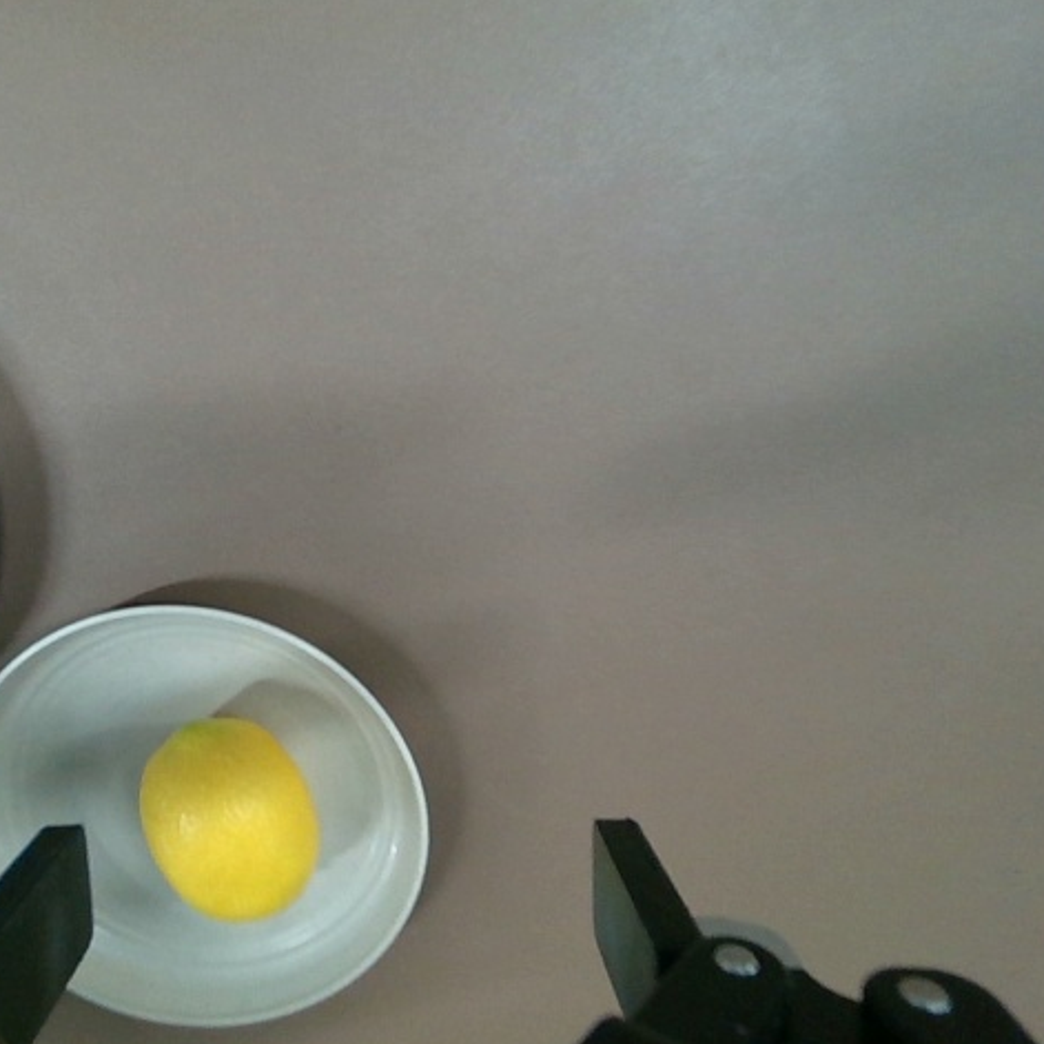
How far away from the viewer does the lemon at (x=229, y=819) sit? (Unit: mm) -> It's about 300 millimetres away.
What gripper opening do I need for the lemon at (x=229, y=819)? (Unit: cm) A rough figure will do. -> That'd be about 6 centimetres.
